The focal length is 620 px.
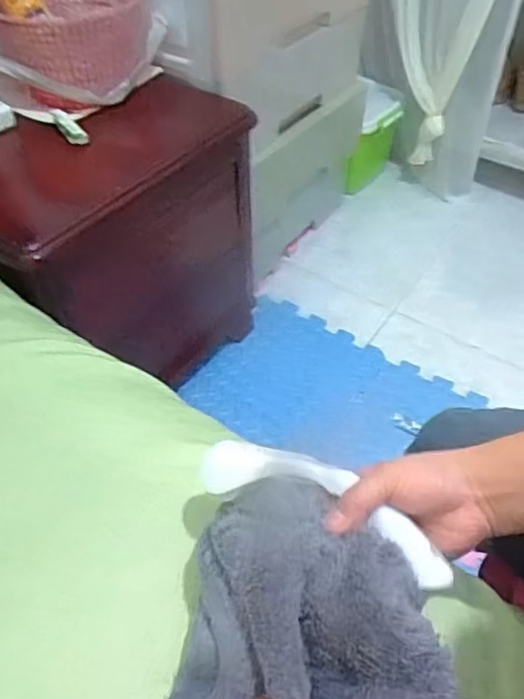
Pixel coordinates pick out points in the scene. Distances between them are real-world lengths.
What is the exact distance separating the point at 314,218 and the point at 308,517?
1166mm

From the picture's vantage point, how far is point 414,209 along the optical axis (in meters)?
1.549

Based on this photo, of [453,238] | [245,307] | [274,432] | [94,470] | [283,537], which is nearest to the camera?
[283,537]

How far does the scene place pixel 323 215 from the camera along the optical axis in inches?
58.79

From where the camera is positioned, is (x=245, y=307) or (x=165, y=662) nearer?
(x=165, y=662)

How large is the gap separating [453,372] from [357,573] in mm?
912

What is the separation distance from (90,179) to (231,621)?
28.73 inches

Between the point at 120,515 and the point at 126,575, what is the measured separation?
0.047 metres

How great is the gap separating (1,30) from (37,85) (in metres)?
0.077

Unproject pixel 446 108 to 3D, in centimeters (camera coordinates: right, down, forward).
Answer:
(44.9, -58.6, 151.8)

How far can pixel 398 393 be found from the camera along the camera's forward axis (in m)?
1.155

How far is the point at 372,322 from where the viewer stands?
4.207 ft

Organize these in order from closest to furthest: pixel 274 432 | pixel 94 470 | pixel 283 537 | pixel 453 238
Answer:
pixel 283 537 < pixel 94 470 < pixel 274 432 < pixel 453 238

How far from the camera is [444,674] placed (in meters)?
0.337

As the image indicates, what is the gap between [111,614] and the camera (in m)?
0.432

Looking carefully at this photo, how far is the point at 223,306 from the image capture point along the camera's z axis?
46.44 inches

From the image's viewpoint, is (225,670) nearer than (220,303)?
Yes

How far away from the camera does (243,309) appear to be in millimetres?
1220

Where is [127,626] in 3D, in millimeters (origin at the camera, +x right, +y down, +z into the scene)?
(-92, 190, 429)

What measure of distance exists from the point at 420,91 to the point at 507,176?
1.003ft

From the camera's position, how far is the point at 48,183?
922 millimetres

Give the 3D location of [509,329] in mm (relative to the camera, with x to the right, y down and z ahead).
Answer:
(517, -41, 1286)
